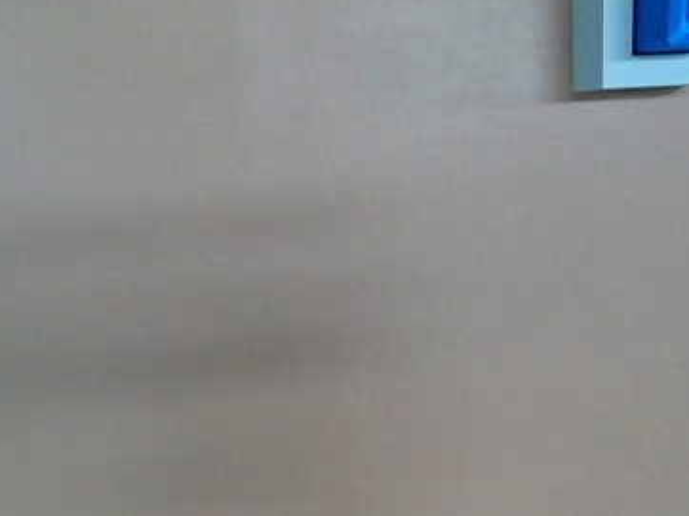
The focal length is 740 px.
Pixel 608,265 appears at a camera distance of 22.8 inches.
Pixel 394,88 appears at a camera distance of 22.4 inches.
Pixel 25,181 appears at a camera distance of 23.4 inches.
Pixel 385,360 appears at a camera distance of 23.8 inches.
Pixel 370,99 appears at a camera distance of 22.5 inches.
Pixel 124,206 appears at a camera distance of 23.4 inches.
